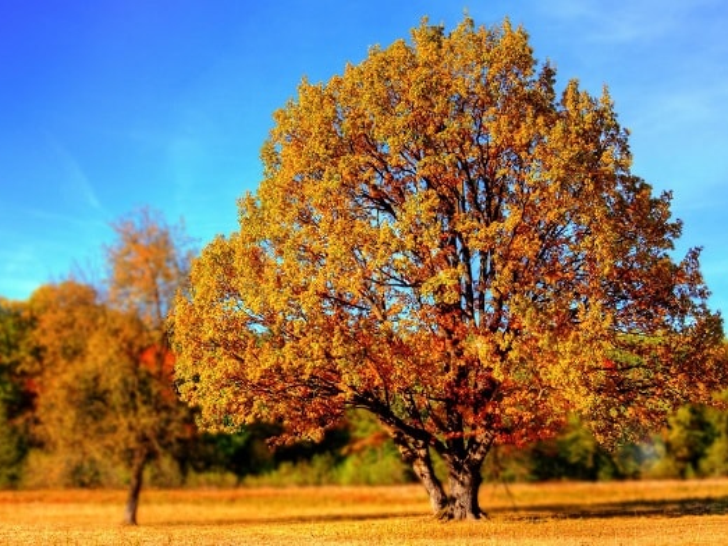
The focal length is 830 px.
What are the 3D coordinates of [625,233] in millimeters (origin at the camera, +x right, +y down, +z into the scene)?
(9761, -1480, 31055)

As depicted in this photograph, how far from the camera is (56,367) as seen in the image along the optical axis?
60.0m

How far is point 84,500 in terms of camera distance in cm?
5908

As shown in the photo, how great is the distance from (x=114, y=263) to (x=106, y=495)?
21.9 meters

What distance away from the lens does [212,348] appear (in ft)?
105

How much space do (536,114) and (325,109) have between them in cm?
814

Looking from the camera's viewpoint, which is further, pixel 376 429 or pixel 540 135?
pixel 376 429

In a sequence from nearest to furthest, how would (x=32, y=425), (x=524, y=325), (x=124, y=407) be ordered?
1. (x=524, y=325)
2. (x=124, y=407)
3. (x=32, y=425)

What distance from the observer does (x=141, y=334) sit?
43928mm

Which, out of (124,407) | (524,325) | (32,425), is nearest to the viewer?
(524,325)

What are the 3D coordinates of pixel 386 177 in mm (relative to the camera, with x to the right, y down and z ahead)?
(866, -3709, 32376)

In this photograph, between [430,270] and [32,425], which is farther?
[32,425]

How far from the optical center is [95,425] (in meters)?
42.8

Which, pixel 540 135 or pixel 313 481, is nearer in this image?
pixel 540 135

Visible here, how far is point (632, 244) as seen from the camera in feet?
99.5

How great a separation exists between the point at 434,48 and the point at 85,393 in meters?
25.1

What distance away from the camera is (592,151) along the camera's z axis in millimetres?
30663

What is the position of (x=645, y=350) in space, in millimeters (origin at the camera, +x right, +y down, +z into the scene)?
(10709, 2942, 31712)

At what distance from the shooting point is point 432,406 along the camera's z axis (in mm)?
34315

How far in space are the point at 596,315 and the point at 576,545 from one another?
766 centimetres

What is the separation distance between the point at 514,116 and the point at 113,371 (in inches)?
957

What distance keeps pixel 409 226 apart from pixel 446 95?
19.0ft

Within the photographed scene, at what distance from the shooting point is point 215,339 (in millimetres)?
31558
